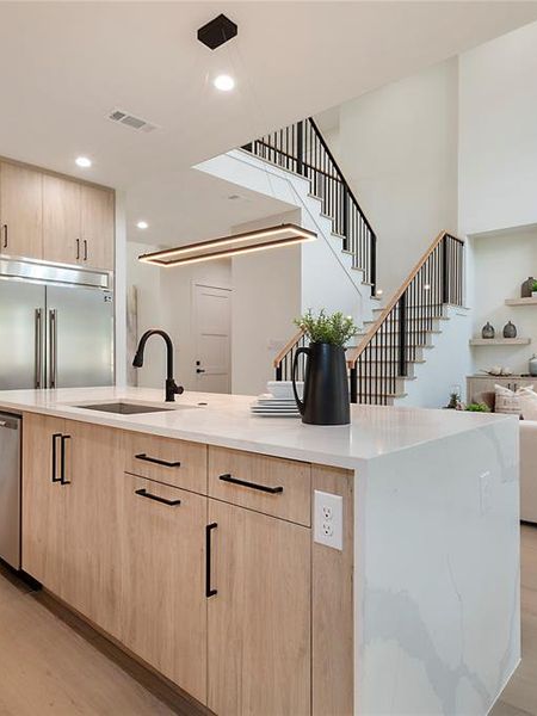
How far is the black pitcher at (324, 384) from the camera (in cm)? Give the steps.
Endpoints: (320, 342), (320, 426)
Physical size ≈ 26.3 cm
Size in the image = 426 − 342 = 84 px
Focal length ≈ 510 px
Distance = focal length × physical size ÷ size in the image = 510 × 26.3 ÷ 84 = 159.7 cm
